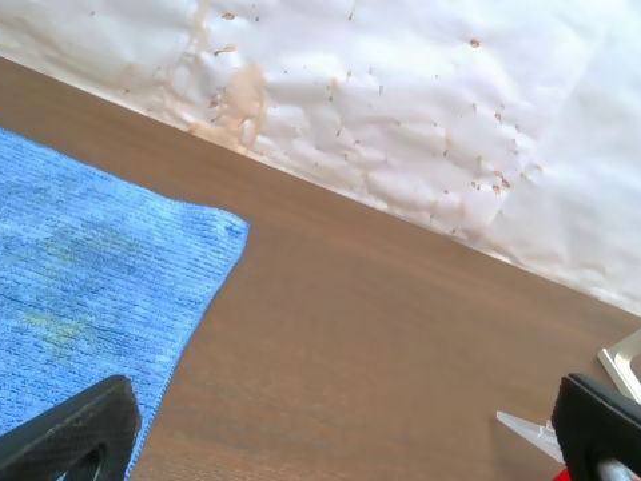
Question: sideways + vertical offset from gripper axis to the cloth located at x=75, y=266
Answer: 20.1 centimetres to the left and 8.1 centimetres down.

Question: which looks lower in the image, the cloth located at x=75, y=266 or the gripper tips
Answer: The gripper tips.

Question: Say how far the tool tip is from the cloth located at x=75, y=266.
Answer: Approx. 28.7 centimetres.

